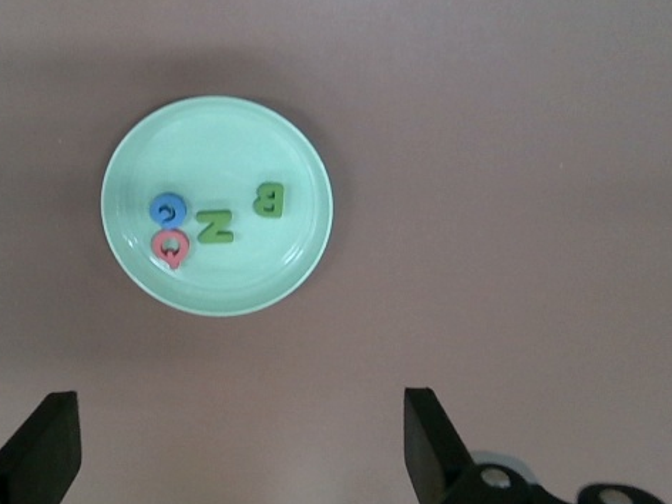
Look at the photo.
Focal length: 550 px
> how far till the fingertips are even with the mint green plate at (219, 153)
32.2 cm.
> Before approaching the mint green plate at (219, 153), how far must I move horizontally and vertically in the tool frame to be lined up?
3.6 cm to the left; 6.2 cm up.
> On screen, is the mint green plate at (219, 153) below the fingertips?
No.
